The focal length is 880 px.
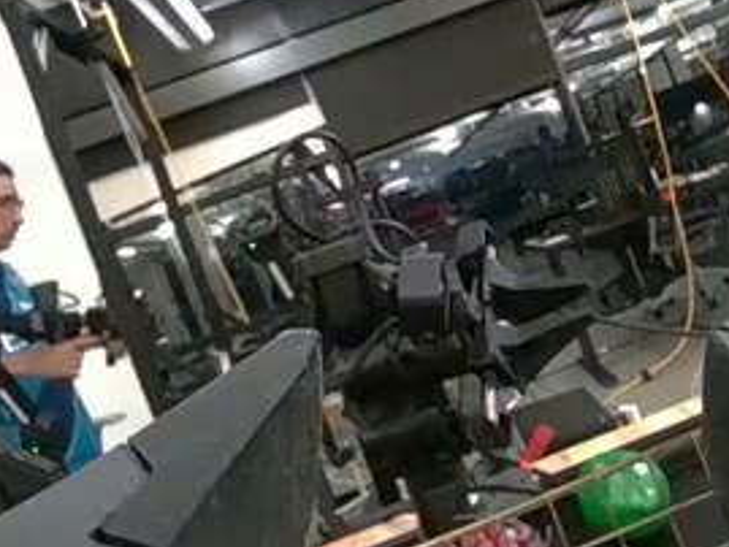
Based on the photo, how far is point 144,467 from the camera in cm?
7.4

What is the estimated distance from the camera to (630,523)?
619mm

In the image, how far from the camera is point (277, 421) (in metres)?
0.09

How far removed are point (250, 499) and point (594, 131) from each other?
4.39 metres

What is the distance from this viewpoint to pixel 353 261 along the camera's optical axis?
26.10 inches

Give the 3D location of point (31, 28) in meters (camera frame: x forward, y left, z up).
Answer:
(2.074, 0.759, 0.565)

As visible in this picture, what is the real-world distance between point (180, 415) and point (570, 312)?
0.64 m

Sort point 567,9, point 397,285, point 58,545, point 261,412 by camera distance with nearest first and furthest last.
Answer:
point 58,545, point 261,412, point 397,285, point 567,9

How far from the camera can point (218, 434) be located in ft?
0.26

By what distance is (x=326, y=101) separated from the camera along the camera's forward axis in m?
4.22

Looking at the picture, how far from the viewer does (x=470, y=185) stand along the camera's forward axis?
166.89 inches

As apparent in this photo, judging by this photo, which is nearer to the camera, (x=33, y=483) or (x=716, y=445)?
(x=716, y=445)

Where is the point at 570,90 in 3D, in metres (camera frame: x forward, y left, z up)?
(4.244, -1.019, 0.902)

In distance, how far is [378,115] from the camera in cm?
422.0

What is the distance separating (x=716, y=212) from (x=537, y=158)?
3.354 ft

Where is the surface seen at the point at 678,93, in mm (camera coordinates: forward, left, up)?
(4251, -1573, 900)

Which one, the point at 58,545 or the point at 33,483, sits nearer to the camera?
the point at 58,545

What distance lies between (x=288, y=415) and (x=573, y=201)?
4.29 m

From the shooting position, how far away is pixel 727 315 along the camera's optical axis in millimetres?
4555

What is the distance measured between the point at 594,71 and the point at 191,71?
1.94 metres

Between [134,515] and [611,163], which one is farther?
[611,163]

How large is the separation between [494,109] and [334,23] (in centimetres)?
86.8

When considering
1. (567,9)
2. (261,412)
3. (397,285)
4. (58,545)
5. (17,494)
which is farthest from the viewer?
(567,9)
